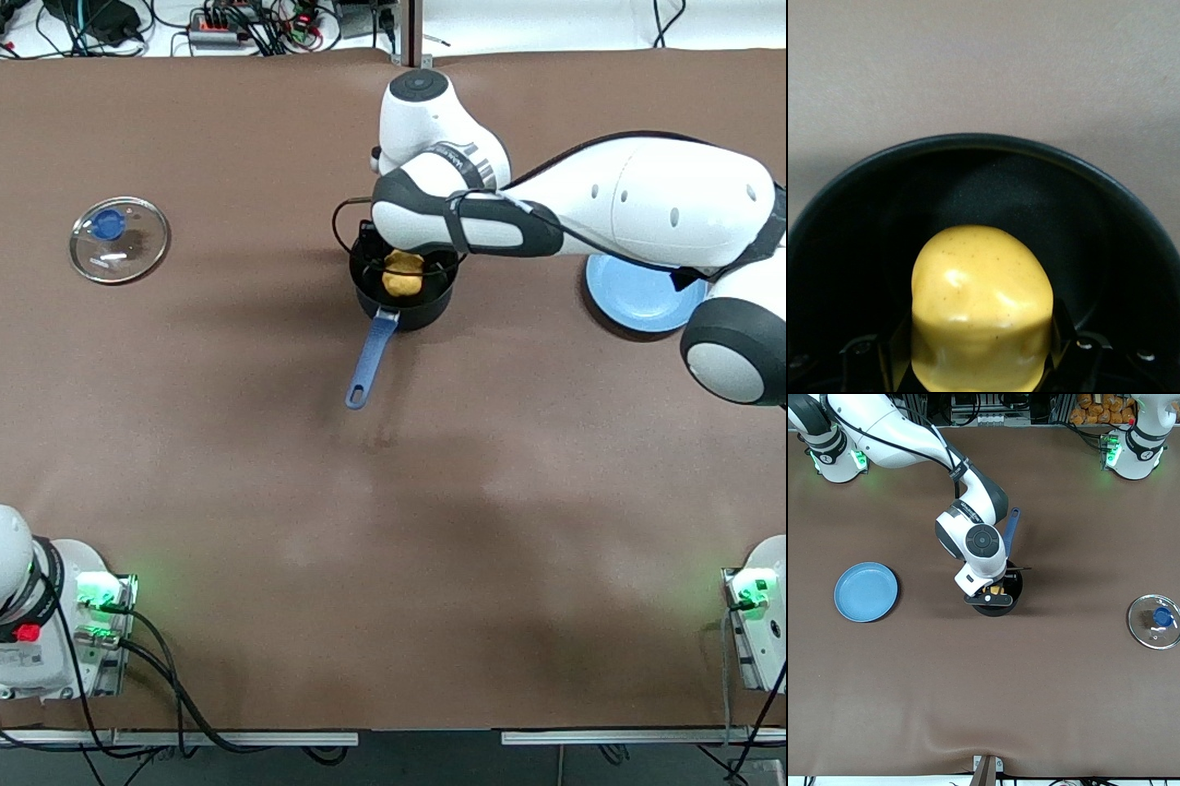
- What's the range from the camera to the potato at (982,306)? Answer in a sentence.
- Relative to the camera, the potato at (982,306) sits at a depth of 129 mm.
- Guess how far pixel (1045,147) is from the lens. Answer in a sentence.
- From the look of it, pixel (1045,147) is 102 mm from the camera.
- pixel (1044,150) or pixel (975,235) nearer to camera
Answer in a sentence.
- Of pixel (1044,150) and pixel (975,235), nearest the camera position is pixel (1044,150).
